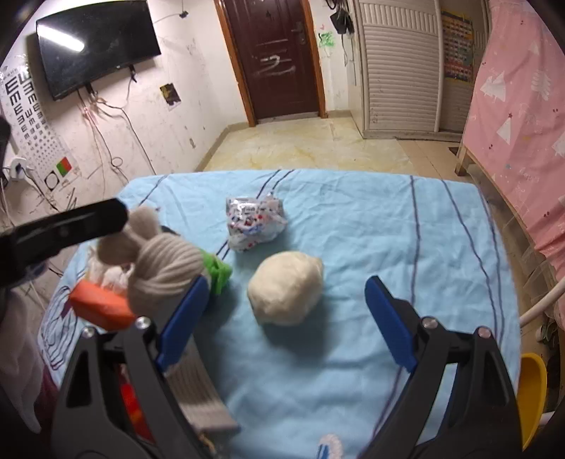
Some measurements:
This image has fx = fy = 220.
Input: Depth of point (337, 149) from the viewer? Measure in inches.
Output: Close to 67 in.
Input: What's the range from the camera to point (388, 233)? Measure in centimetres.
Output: It's 17 cm away.
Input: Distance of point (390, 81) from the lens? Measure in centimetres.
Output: About 133 cm.
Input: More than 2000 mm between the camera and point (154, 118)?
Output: no
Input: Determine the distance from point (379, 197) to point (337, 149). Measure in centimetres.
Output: It comes to 164 cm.
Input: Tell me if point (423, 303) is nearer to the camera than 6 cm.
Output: no
